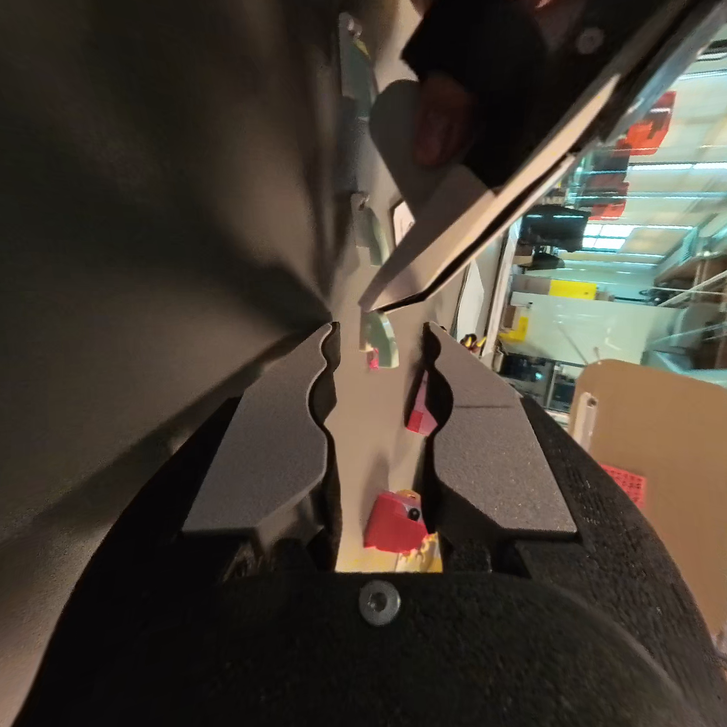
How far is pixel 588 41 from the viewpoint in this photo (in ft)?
0.259

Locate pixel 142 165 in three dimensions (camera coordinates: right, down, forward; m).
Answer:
(-0.047, -0.043, 0.078)

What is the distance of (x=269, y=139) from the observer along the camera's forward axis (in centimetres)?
10.5

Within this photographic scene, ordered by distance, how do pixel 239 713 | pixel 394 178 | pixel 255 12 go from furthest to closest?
pixel 394 178
pixel 255 12
pixel 239 713

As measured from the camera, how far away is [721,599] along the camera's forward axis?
44.0cm

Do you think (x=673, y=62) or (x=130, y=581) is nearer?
(x=130, y=581)

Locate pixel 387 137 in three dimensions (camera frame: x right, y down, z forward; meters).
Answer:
(0.009, -0.080, 0.122)

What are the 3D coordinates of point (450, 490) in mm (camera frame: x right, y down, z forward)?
(18, 25, 69)

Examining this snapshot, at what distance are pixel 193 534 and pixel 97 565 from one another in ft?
0.047

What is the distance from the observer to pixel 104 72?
69mm

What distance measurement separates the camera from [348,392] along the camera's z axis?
0.598 ft

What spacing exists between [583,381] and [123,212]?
1.881ft

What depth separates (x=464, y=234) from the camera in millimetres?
112

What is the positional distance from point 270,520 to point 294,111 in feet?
0.386

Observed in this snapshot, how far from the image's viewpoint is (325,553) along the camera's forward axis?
7.37 inches

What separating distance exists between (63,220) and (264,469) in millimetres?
60

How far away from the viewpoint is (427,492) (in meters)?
0.076

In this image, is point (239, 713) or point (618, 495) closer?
point (239, 713)

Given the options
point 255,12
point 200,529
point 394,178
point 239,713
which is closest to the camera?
point 239,713

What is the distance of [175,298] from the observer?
0.295 feet

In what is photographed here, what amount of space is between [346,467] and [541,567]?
14.9 centimetres

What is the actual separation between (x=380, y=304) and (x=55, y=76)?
0.100 m
